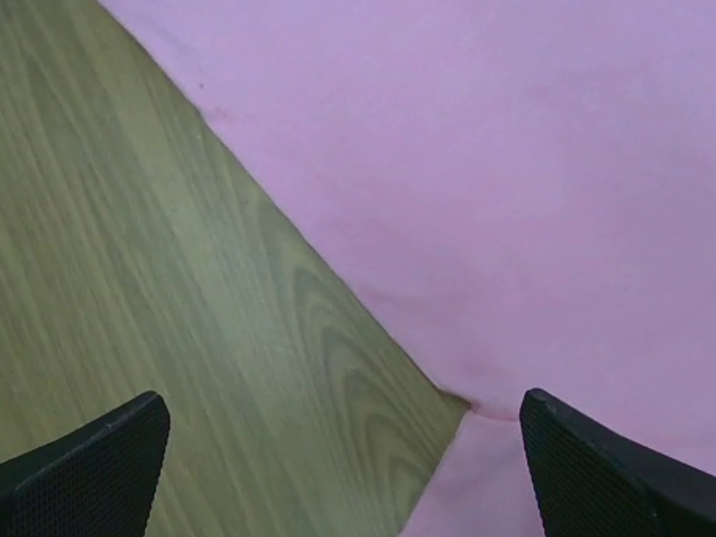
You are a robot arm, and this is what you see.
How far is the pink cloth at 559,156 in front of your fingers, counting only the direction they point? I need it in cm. About 13.2 centimetres.
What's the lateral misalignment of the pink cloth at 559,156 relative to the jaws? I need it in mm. 87 millimetres to the right.
